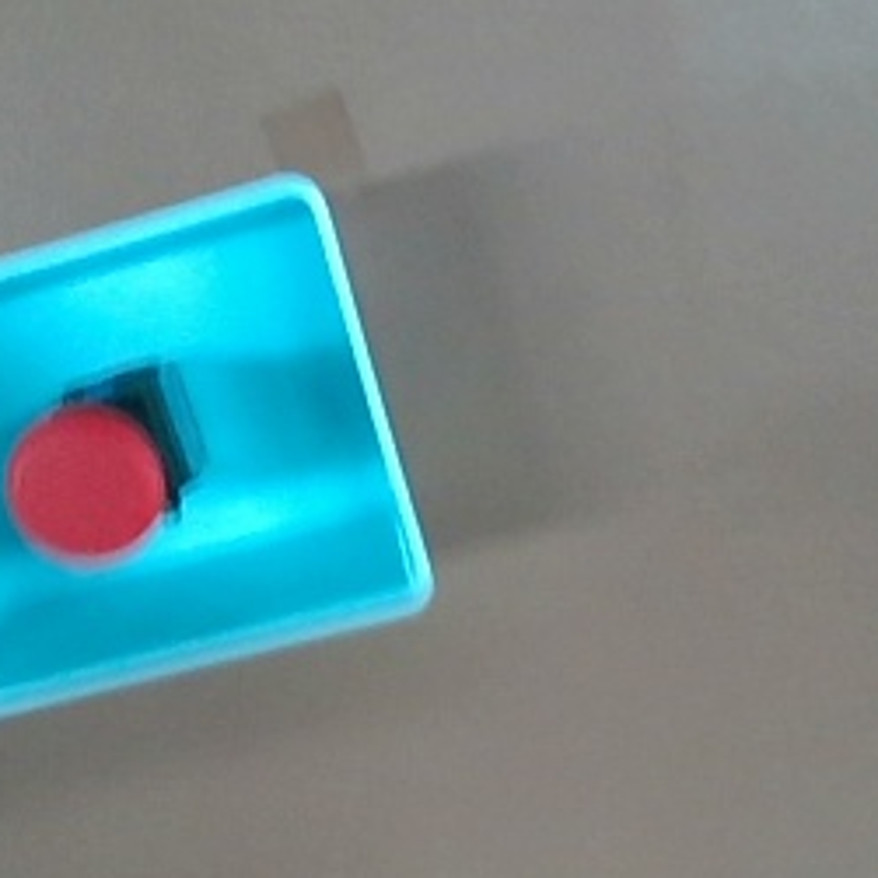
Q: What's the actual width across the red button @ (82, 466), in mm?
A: around 38 mm
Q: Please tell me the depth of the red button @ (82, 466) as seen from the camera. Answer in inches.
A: around 13 in
